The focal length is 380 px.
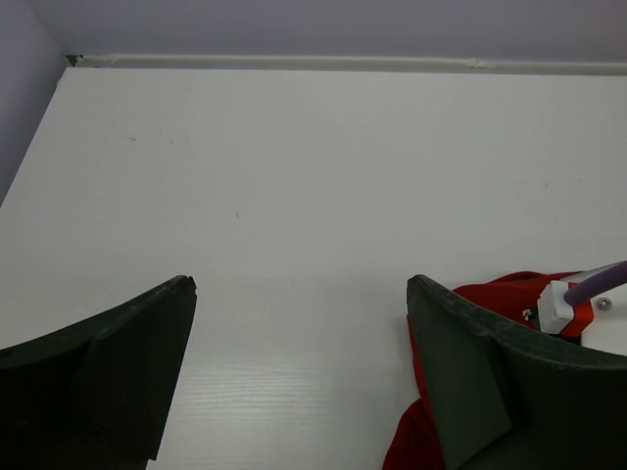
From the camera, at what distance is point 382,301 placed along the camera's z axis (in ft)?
1.274

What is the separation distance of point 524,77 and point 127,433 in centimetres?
62.1

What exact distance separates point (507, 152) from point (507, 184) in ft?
0.164

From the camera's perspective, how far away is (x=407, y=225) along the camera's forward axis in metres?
0.429

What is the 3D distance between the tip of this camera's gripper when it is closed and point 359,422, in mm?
241

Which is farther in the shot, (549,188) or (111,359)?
(549,188)

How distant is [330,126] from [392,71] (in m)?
0.145

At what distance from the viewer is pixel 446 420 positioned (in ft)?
0.359

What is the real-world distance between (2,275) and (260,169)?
29.9 centimetres

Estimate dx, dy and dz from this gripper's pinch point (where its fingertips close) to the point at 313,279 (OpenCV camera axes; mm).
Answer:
(2, 24, 250)

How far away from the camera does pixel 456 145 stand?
48.0cm

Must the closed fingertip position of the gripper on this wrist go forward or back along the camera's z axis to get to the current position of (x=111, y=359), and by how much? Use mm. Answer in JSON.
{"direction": "back", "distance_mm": 59}

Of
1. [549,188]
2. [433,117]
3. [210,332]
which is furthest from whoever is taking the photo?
[433,117]

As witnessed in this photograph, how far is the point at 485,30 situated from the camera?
1.721 feet

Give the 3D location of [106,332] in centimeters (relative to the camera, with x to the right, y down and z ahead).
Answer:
(-5.0, 2.2, 9.0)

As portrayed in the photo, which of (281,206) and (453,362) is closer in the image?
(453,362)

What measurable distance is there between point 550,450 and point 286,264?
35.0 cm

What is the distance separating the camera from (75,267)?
40.7 cm

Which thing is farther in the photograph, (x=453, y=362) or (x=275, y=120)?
(x=275, y=120)

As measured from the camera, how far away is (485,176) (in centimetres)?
45.8

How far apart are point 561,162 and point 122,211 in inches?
20.87

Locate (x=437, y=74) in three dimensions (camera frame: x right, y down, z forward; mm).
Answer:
(171, -234, 539)

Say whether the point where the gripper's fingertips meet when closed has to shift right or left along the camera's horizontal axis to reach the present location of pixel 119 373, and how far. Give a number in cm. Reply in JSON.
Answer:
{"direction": "left", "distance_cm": 4.3}

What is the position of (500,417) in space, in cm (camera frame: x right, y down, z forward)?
(3.7, 3.6, 7.7)

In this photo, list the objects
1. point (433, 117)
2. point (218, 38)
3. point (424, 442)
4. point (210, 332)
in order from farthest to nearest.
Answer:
point (218, 38), point (433, 117), point (210, 332), point (424, 442)

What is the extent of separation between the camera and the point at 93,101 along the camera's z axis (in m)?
0.521

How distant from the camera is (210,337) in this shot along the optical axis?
0.373 m
